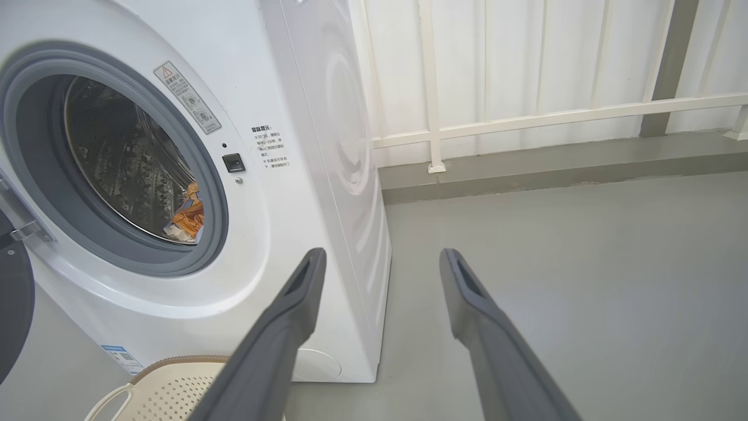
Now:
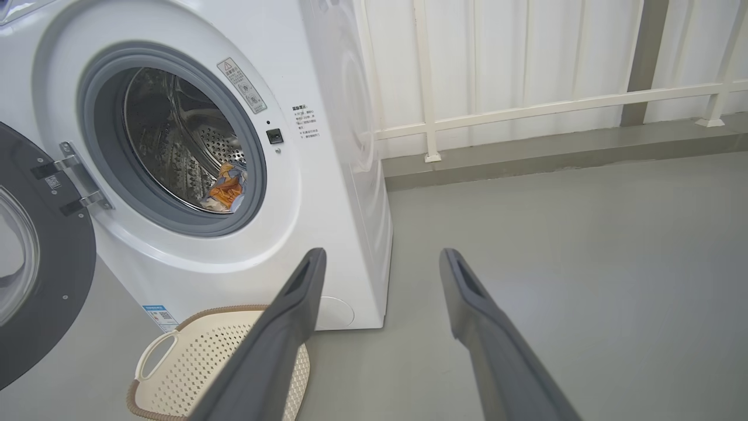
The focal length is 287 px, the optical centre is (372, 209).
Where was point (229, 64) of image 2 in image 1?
[169, 69]
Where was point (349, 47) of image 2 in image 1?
[336, 48]
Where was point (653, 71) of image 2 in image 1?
[678, 78]
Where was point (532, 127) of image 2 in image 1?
[545, 136]
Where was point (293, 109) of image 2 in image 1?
[253, 130]
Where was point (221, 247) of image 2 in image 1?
[182, 287]
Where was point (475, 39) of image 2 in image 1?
[485, 40]
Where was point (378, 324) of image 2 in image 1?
[370, 378]
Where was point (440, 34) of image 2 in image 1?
[446, 34]
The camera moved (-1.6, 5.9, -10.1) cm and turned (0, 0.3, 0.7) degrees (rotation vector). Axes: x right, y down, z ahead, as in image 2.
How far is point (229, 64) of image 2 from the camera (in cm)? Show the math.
In image 1: (169, 69)
Lens distortion: small
Without the rotation = (169, 69) rotated by (0, -0.3, -0.7) degrees = (165, 71)
Shift in x = 165 - 229 = -64 px
Pixels from centre = 165 - 372 = -207 px
Depth = (focal length * move right - pixels from centre * move ahead) / shift = (287 * (-1.6) - (-207) * (-10.1)) / (-64) = (-459.2 - 2090.7) / (-64) = -2549.9 / (-64) = 39.8 cm
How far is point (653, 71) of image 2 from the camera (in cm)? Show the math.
In image 1: (678, 78)
Lens distortion: too large to triangulate
Depth ≈ 103.3 cm
